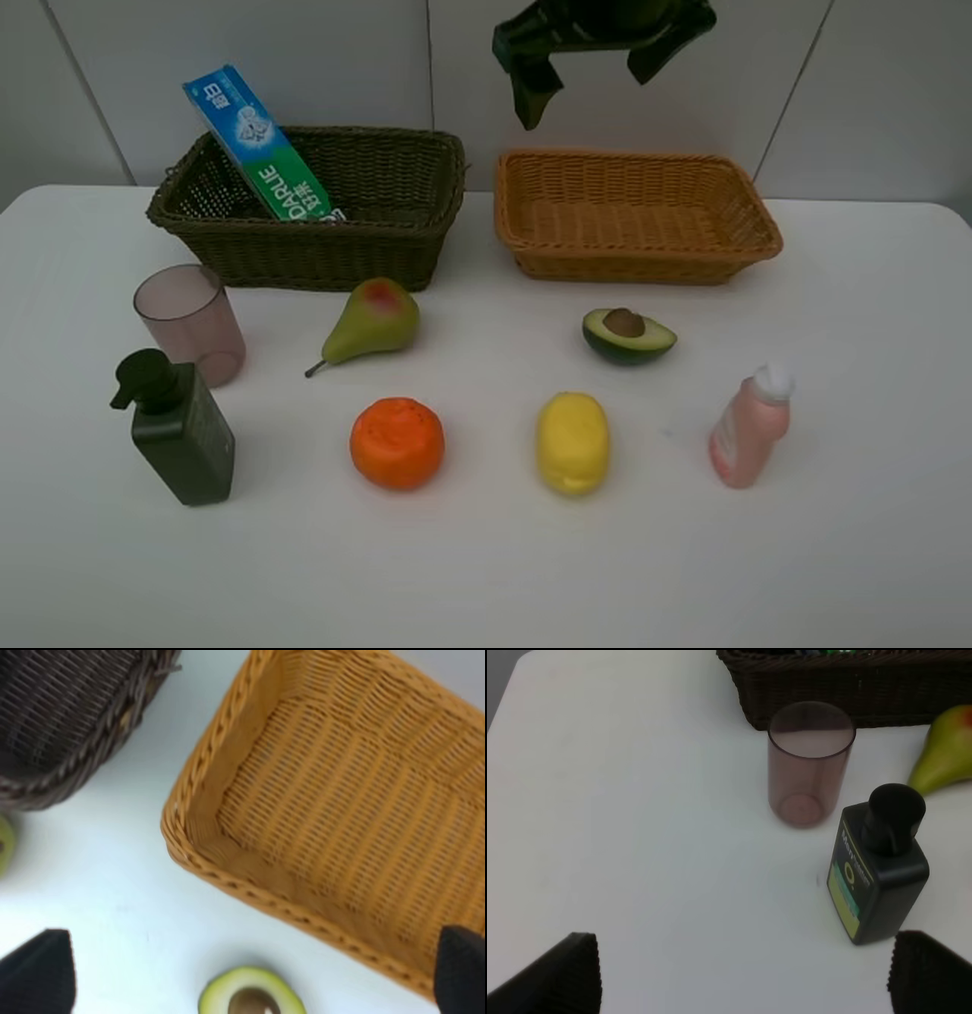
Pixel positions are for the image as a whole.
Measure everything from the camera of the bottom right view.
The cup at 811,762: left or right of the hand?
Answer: right
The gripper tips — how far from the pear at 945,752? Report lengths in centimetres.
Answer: 34.3 centimeters
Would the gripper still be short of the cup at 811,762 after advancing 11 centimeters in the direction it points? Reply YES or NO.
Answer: YES
